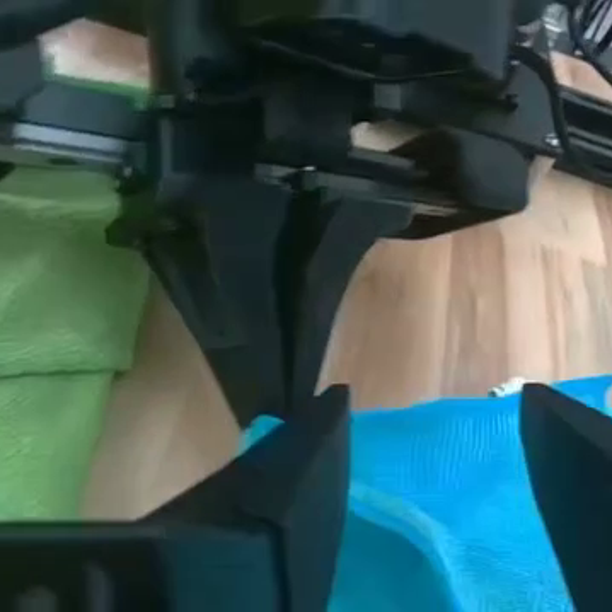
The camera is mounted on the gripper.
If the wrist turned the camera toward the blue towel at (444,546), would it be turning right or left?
right
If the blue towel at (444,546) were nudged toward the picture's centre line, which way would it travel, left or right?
left
